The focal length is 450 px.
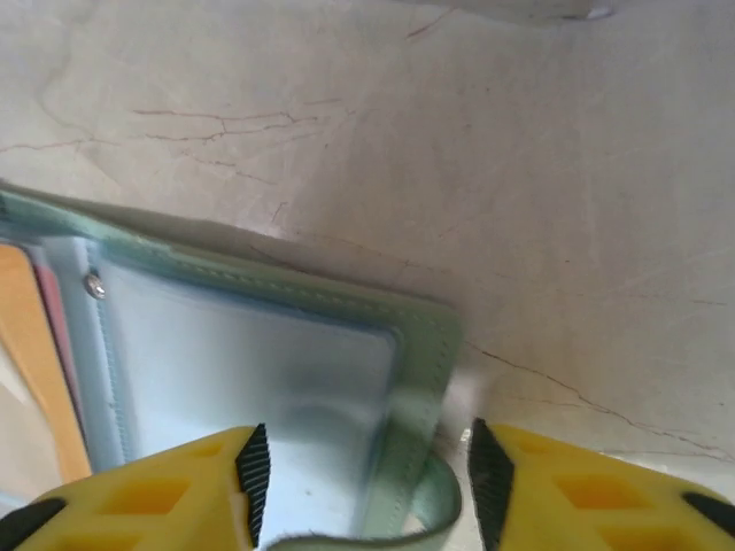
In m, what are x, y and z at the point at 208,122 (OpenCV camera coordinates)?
(-0.027, -0.027, 0.080)

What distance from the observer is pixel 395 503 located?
11.0cm

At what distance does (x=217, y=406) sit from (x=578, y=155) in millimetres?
91

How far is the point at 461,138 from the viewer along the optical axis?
0.071 meters

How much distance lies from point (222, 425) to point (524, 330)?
73mm

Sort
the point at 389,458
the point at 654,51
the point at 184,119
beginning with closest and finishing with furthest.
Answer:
the point at 654,51
the point at 184,119
the point at 389,458

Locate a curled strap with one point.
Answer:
(368, 545)

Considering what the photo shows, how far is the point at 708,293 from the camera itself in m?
0.073

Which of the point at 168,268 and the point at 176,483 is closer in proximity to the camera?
the point at 176,483

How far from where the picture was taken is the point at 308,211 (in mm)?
83

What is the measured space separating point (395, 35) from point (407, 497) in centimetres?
9.9

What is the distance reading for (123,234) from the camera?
0.093 m

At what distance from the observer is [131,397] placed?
111 mm

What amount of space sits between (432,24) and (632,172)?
37mm

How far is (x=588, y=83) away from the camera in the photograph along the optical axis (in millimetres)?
64

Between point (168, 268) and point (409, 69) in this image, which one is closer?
point (409, 69)

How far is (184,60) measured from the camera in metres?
0.075

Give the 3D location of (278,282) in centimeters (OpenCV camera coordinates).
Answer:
(-1.6, 0.1, 8.9)
